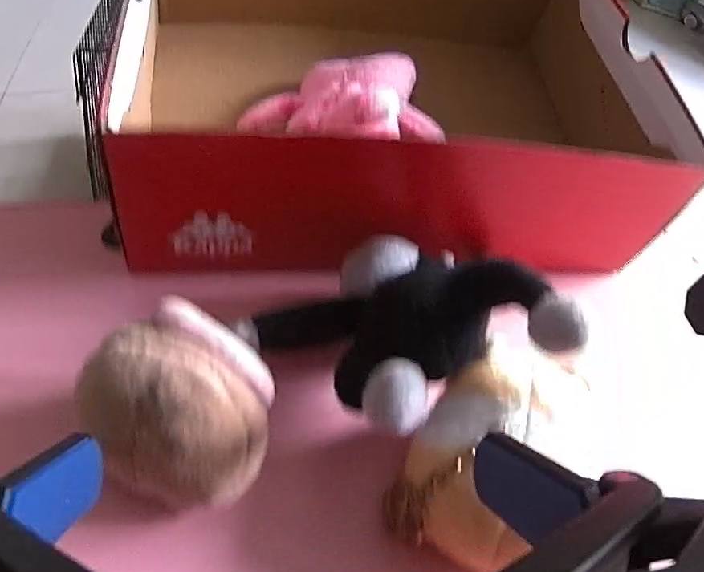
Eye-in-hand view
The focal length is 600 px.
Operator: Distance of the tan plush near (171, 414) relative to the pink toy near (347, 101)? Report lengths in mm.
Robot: Around 213 mm.
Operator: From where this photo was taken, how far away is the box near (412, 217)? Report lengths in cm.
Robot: Around 29.6 cm.
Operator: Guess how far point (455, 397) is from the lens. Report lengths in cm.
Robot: Around 23.9 cm.
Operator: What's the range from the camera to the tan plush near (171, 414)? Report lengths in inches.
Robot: Around 7.9 in.
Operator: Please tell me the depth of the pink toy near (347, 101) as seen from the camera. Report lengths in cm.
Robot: Around 33.7 cm.
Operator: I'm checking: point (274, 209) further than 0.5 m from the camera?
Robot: No.
